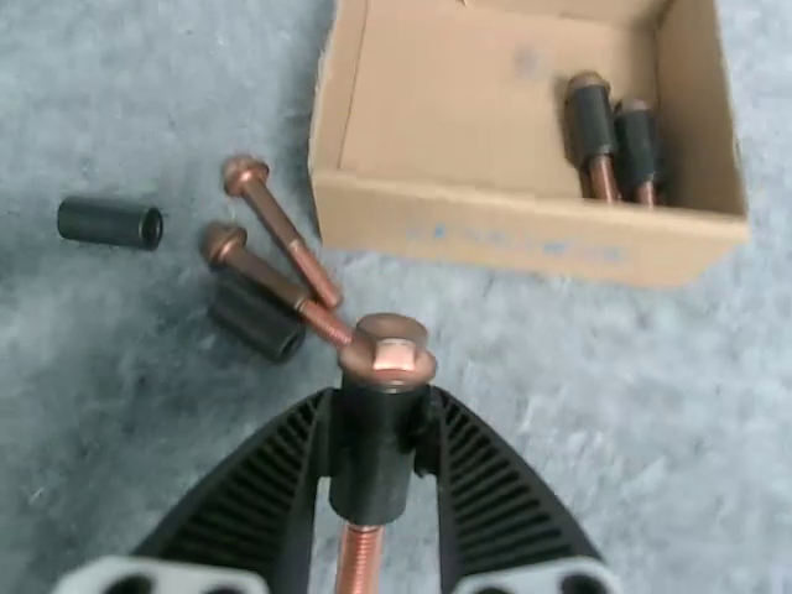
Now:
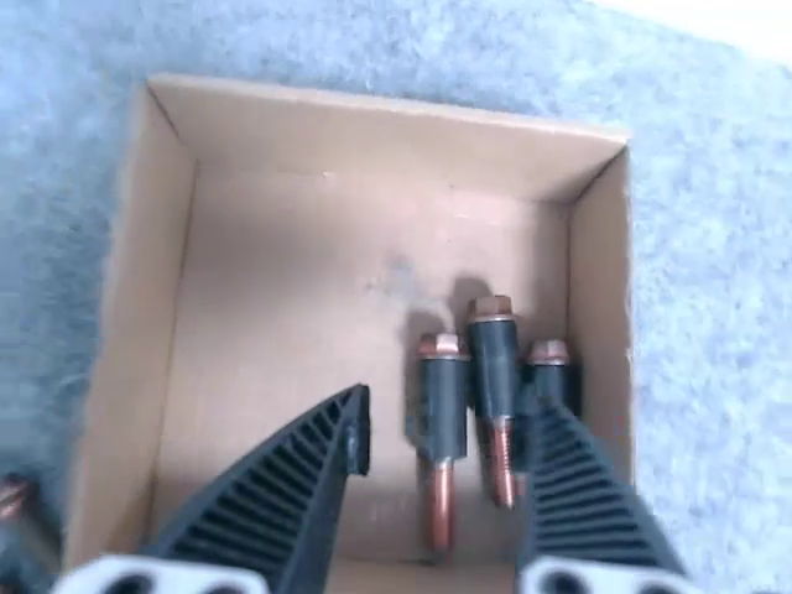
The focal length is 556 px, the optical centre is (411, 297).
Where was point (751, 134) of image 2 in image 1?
out of view
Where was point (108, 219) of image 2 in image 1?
[326, 24]
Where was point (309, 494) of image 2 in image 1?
on the gripper
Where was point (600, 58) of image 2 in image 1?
out of view
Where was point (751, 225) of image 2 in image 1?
out of view
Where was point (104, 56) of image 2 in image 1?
out of view
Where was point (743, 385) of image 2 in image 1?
out of view
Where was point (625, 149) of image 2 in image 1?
out of view
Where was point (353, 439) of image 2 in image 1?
on the gripper
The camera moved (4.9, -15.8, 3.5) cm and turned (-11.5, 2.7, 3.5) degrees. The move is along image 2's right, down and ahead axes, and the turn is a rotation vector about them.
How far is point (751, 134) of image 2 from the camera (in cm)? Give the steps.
Same point in image 1: out of view, so can't triangulate
Depth by eye ~ 24.4 cm
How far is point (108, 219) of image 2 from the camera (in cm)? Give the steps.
Same point in image 1: (326, 24)
Lens distortion: small
With the camera's turn undone = (326, 24) rotated by (11.5, -2.7, -3.5) degrees = (263, -128)
Parallax in y = -128 - 219 = -347 px
Pixels from centre = -128 - 297 = -425 px
Depth = (focal length * move down - pixels from centre * move ahead) / parallax = (556 * (-15.8) - (-425) * 3.5) / (-347) = (-8784.8 - (-1487.5)) / (-347) = -7297.3 / (-347) = 21.0 cm
